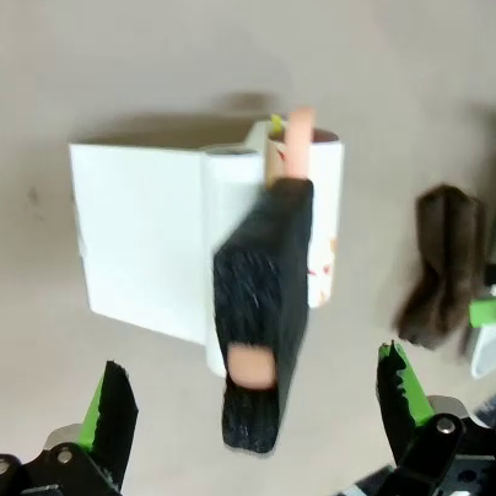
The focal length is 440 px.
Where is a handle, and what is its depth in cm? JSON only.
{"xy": [264, 303], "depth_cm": 12.7}
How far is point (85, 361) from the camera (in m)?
0.278
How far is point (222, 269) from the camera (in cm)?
12.5
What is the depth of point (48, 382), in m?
0.271
